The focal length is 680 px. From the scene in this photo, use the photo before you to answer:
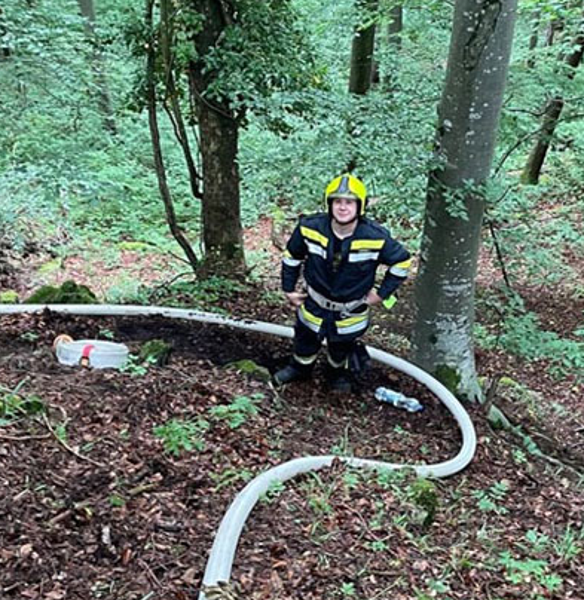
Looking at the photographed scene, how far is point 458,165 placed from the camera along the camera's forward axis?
5142mm

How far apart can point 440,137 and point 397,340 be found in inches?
97.9

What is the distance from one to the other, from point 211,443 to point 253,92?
316 centimetres

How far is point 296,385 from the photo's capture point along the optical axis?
5.47 metres

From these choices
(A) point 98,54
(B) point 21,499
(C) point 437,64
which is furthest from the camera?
(A) point 98,54

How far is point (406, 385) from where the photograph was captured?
568 centimetres

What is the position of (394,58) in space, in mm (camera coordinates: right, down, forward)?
(1248, -2812, 8298)

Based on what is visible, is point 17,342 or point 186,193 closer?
point 17,342

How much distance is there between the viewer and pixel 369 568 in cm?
338

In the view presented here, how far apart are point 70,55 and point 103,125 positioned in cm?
227

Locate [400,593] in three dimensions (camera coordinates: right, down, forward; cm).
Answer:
(55, 149, 325)

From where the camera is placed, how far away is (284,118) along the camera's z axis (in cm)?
637

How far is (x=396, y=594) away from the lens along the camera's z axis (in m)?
3.23

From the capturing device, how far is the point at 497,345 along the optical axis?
23.5ft

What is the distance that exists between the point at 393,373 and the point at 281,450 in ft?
5.87

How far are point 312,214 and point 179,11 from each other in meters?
2.29

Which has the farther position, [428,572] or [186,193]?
[186,193]

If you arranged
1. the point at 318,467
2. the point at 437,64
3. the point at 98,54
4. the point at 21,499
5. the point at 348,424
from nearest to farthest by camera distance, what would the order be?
the point at 21,499
the point at 318,467
the point at 348,424
the point at 437,64
the point at 98,54

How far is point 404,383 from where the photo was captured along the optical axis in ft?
18.7

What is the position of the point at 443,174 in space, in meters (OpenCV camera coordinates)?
(1.17, -0.94, 5.22)

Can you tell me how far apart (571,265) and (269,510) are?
1056 centimetres

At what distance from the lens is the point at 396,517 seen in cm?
385

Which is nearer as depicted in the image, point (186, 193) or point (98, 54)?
point (98, 54)
